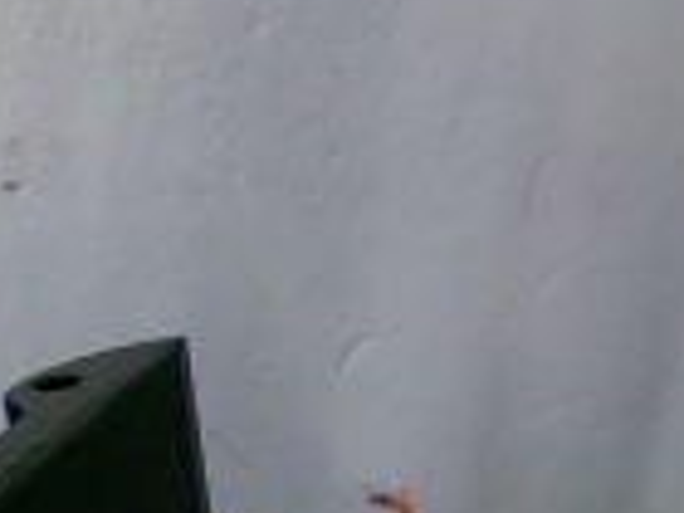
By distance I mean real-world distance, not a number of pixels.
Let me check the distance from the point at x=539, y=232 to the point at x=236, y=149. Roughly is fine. 0.06 m
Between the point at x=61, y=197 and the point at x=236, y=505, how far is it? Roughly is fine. 0.07 m
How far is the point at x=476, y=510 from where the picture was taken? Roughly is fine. 0.21 m
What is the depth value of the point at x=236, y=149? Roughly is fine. 0.21 m
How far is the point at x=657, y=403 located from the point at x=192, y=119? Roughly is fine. 0.10 m
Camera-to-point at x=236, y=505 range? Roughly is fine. 0.22 m
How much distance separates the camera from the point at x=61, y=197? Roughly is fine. 0.21 m
